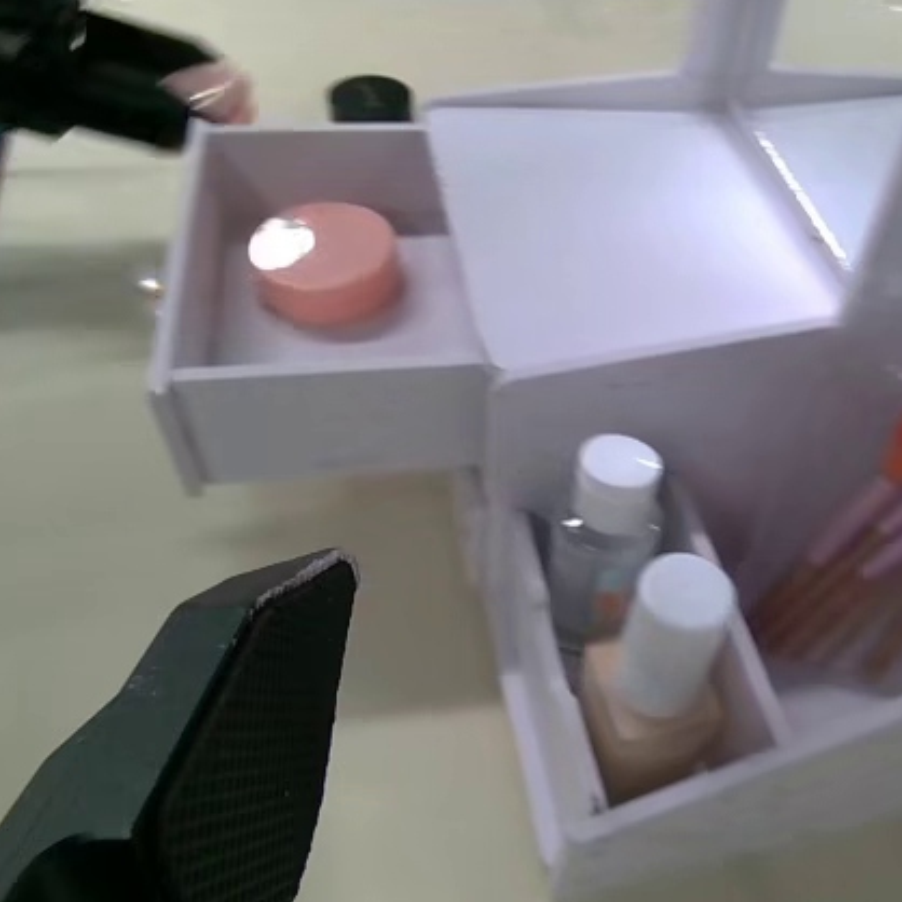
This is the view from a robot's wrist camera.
- What would the coordinates of the bottle be in the camera's reference frame (x right, y down, z forward), in cm?
= [2.0, 5.4, 22.3]
